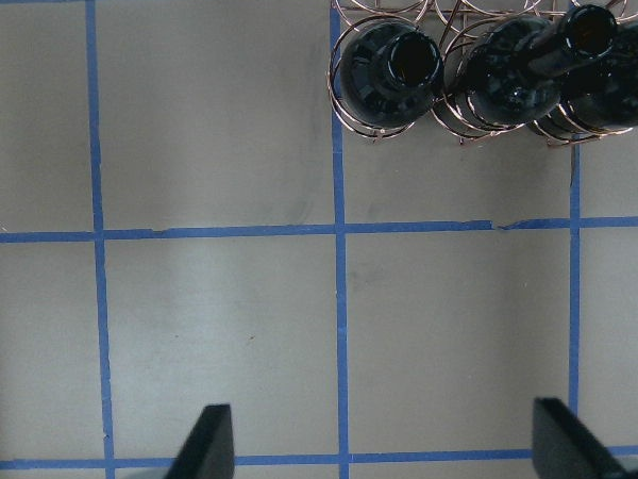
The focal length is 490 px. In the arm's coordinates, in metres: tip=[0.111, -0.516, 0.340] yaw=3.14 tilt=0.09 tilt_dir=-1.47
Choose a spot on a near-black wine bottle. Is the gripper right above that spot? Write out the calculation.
Near-black wine bottle: at (630, 88)
Going straight down, the gripper lands at: (359, 286)
Gap right in the picture ~ 0.178 m
Gap up in the picture ~ 0.147 m
Picture right, in the arm's axes = (cos(yaw), sin(yaw)) = (cos(3.14), sin(3.14)) = (-1.000, 0.002)
Picture up, in the arm's axes = (-sin(yaw), cos(yaw)) = (-0.002, -1.000)
Move = gap right * picture right + gap up * picture up = 0.178 * (-1.000, 0.002) + 0.147 * (-0.002, -1.000) = (-0.178, -0.147) m
Target = tip + move = (0.111, -0.516) + (-0.178, -0.147) = (-0.067, -0.663) m
Distance to move = sqrt((-0.178)**2 + (-0.147)**2) = 0.231 m
Lined up (within 0.02 m)? 0.231 >= 0.02, so no
